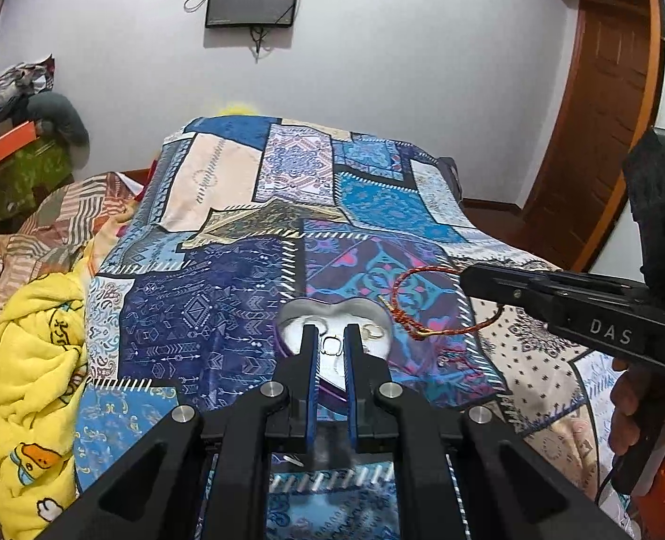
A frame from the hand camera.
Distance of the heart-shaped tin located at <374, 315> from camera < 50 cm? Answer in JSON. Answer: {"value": true}
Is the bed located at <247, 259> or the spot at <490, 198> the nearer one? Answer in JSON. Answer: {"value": "bed located at <247, 259>"}
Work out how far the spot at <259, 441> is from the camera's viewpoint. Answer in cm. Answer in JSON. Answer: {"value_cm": 6.0}
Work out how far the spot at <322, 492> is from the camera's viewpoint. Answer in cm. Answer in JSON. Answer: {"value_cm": 15.4}
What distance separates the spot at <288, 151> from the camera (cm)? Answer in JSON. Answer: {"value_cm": 67.0}
